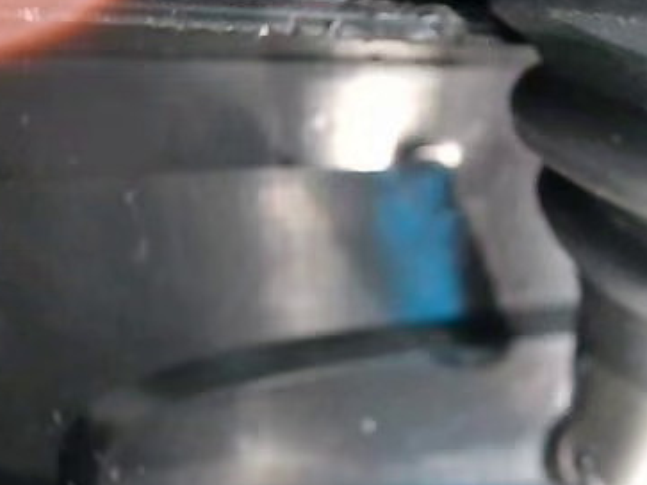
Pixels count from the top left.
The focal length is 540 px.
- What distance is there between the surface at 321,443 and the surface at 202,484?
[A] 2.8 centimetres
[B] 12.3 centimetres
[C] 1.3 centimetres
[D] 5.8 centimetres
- [A] 2.8 centimetres
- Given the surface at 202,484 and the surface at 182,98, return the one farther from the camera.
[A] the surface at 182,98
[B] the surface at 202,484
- [B] the surface at 202,484
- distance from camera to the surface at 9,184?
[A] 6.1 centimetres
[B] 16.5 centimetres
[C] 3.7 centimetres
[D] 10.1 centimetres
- [D] 10.1 centimetres
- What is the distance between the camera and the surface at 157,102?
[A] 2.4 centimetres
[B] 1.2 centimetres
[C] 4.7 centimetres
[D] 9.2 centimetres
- [D] 9.2 centimetres
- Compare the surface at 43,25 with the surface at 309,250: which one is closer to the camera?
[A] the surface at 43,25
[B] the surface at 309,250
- [A] the surface at 43,25
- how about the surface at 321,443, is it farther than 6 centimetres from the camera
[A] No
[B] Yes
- [B] Yes
